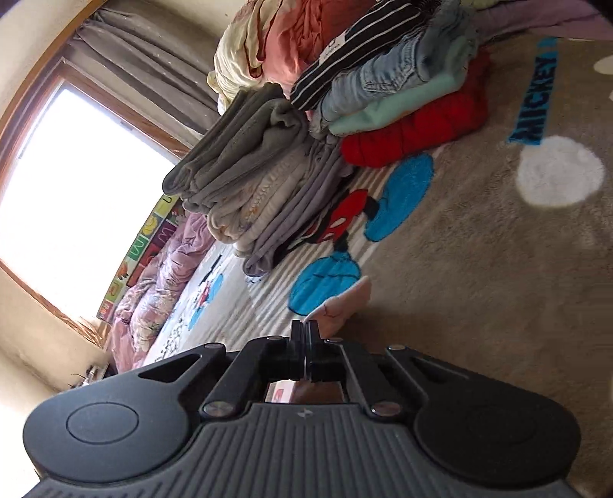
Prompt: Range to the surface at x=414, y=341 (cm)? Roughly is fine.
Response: I'd say 16 cm.

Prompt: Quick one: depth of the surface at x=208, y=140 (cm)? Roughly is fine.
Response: Roughly 41 cm.

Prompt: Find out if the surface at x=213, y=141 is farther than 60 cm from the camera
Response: No.

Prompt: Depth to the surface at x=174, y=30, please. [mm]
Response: I'd say 1288 mm.

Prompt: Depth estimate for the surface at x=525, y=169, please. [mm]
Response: 144 mm, roughly.

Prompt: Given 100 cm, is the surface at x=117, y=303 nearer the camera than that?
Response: No.

